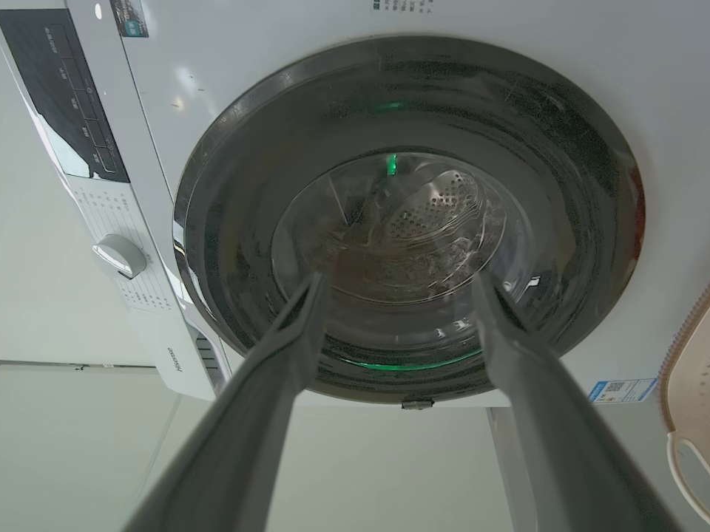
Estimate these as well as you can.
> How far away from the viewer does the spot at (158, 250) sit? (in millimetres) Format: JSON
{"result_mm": 461}
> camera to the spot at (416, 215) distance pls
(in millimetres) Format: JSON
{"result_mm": 440}
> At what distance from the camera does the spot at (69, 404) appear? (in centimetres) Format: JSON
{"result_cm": 130.1}
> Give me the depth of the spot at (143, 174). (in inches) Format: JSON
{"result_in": 15.7}
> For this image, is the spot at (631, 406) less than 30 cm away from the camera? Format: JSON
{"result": false}
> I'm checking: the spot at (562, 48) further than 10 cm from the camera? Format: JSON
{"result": true}
